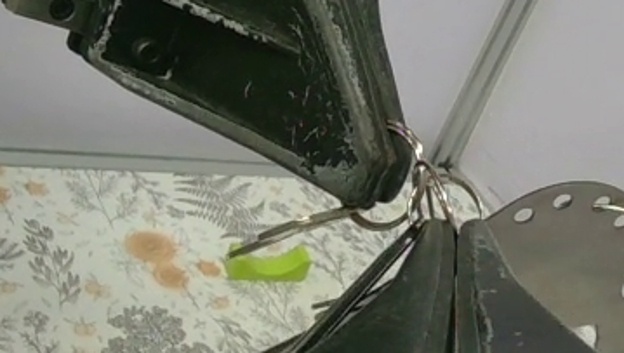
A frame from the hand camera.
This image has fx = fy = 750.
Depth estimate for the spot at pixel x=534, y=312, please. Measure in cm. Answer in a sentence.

The distance between the lens and the spot at pixel x=534, y=312 is 9.3 centimeters.

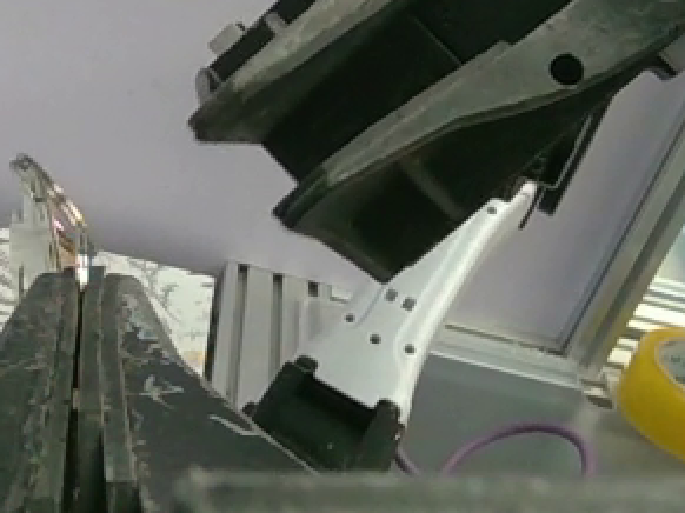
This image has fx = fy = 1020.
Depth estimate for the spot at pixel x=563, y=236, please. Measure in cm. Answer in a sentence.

The distance between the lens and the spot at pixel x=563, y=236 is 83.5 centimeters.

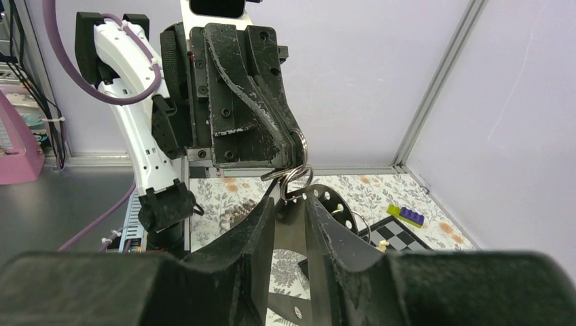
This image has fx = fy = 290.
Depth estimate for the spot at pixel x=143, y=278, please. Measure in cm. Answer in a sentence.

The distance between the lens and the spot at pixel x=143, y=278 is 3.2 centimeters.

